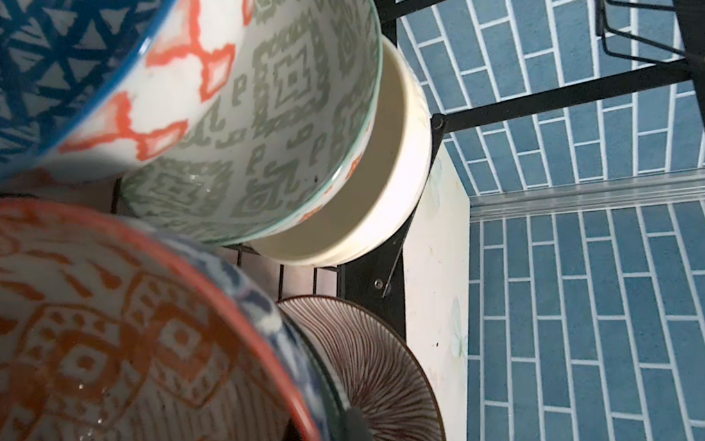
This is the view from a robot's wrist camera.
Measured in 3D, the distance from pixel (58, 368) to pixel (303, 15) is 15 cm.
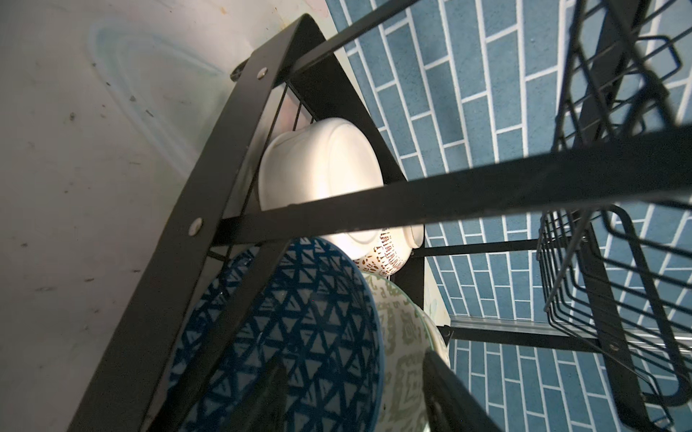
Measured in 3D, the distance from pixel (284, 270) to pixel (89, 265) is 9 cm.
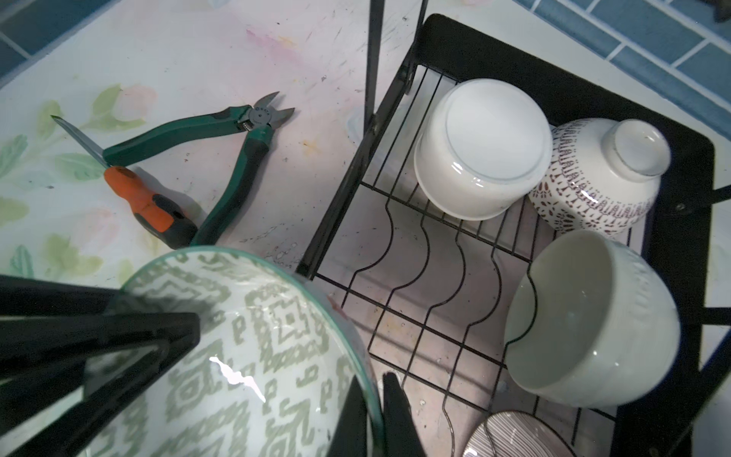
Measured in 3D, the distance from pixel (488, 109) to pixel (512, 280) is 15 cm.
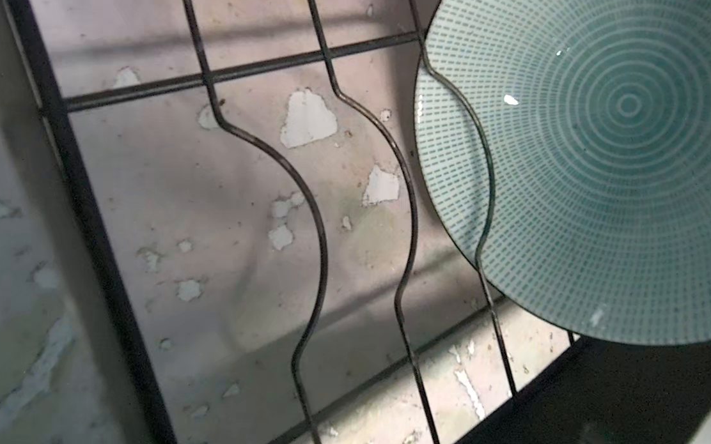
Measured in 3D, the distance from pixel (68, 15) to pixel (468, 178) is 13 cm.
